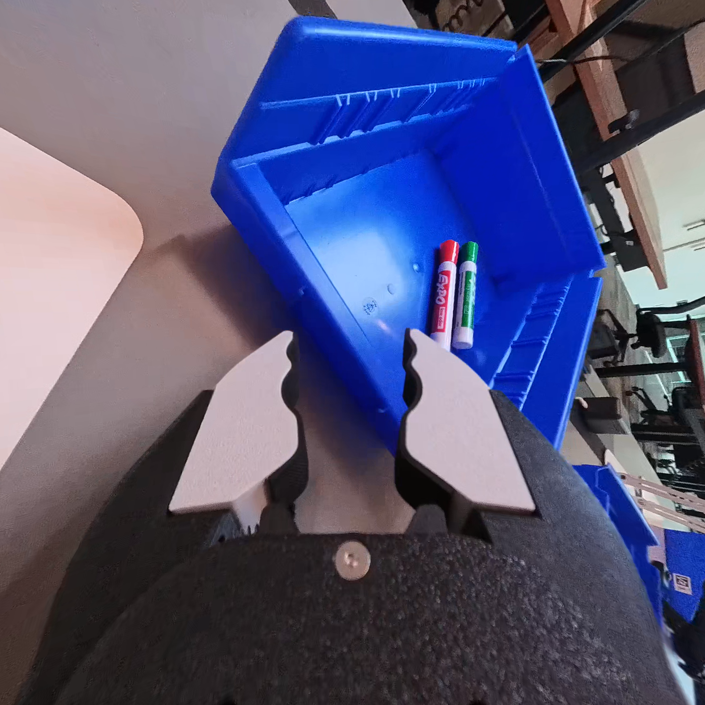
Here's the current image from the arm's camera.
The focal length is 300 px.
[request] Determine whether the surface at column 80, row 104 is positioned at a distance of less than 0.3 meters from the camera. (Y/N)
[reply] Y
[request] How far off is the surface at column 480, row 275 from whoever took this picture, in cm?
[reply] 34.3
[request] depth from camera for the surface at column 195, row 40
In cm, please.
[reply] 17.9
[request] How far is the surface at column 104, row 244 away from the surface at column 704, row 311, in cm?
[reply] 692.0
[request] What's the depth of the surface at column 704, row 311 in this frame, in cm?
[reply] 443.3
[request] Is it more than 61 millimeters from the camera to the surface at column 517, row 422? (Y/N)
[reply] Y
